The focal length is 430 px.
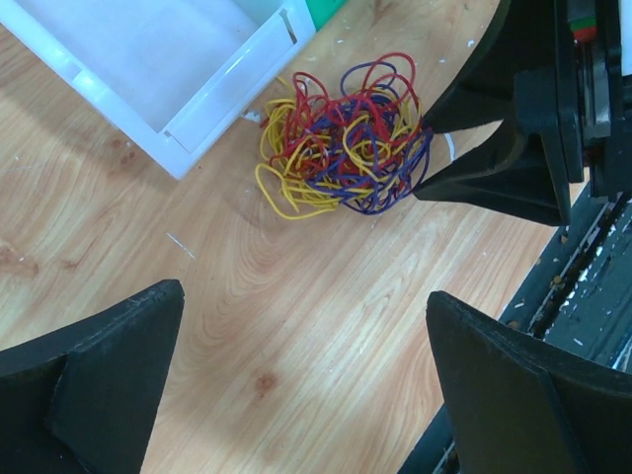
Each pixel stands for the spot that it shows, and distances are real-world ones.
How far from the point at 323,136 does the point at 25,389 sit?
219 millimetres

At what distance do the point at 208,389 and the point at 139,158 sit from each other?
0.152m

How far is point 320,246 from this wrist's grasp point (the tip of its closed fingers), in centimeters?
13.6

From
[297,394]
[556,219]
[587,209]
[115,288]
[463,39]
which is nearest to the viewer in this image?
[556,219]

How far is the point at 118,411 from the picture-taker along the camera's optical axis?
0.100 metres

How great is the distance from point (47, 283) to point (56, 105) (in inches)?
4.22

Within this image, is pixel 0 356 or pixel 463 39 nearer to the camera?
pixel 0 356

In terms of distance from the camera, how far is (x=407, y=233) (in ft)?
0.976

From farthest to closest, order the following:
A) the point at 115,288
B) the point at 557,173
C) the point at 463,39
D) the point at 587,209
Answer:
the point at 587,209 > the point at 463,39 > the point at 115,288 > the point at 557,173

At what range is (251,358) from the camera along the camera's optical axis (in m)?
0.275

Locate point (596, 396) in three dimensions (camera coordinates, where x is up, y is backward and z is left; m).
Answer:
(-0.023, -0.062, -0.041)

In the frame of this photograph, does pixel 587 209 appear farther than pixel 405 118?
Yes

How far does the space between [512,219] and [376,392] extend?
159mm

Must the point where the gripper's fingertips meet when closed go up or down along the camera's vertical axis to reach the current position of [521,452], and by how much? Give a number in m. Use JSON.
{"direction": "down", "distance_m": 0.022}

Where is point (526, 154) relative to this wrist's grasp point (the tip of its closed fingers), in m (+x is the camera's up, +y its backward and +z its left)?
(0.051, -0.012, -0.084)

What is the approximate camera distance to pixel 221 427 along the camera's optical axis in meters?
0.271

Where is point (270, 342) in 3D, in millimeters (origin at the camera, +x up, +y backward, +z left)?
(-69, -277, 30)

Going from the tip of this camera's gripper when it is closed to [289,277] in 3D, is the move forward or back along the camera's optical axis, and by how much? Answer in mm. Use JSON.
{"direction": "forward", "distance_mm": 131}

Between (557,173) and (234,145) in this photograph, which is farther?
(234,145)

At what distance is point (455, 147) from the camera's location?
1.000 ft

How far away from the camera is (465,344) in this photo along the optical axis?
112 mm

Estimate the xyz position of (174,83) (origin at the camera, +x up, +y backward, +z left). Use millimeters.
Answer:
(95, -262, 88)

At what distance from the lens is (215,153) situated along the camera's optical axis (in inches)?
10.62

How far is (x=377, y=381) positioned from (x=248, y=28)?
249 mm

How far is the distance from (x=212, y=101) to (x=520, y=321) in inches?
10.94

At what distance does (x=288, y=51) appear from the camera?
0.808ft

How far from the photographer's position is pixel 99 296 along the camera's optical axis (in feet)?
0.836
